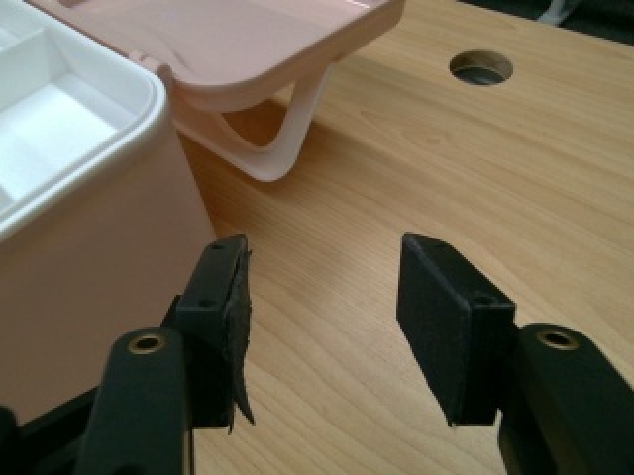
Question: Which is at a greater distance from the camera, point [131, 20] or point [70, 190]?
Answer: point [131, 20]

Question: Which is at a greater distance from the camera, the box at [38, 287] or point [520, 382]?
Answer: the box at [38, 287]

Question: Which is at a greater distance from the camera, point [470, 392] or point [316, 442]?
Answer: point [316, 442]

Question: Which is at a greater distance from the camera, point [123, 72] or point [631, 244]?
Answer: point [631, 244]

Question: Q: distance between point [123, 72] and point [520, 382]?
Answer: 17.6 cm

